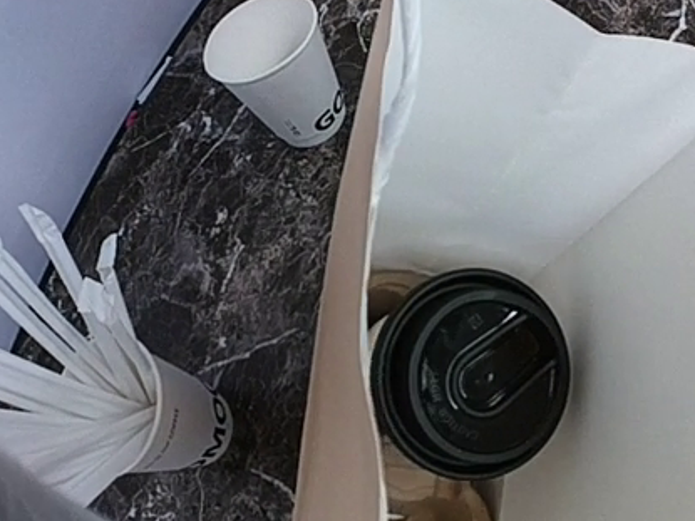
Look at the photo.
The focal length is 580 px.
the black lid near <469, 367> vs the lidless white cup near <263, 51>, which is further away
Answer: The lidless white cup.
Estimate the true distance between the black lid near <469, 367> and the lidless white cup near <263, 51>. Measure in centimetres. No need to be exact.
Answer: 29cm.
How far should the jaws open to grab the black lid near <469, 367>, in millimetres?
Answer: 84mm.
